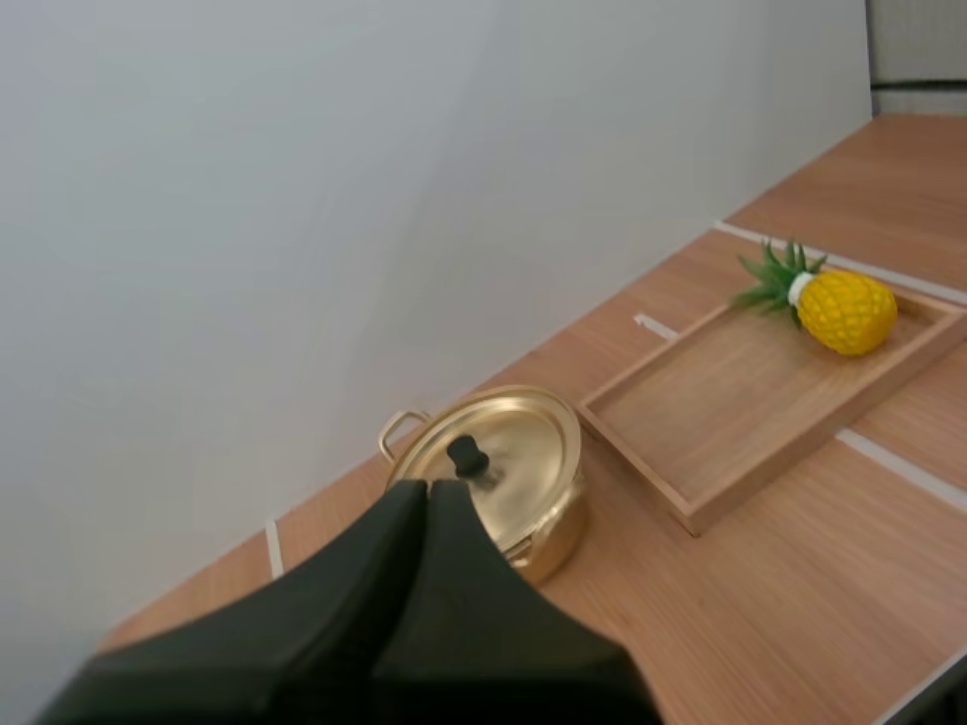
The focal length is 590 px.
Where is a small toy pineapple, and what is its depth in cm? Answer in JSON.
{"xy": [848, 310], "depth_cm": 42.7}
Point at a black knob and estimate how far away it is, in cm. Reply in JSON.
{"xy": [472, 461], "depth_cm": 43.1}
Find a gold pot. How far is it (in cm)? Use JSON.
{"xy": [508, 438], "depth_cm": 45.8}
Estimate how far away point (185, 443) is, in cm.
55.7
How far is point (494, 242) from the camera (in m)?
0.598
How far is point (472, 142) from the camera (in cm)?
54.6
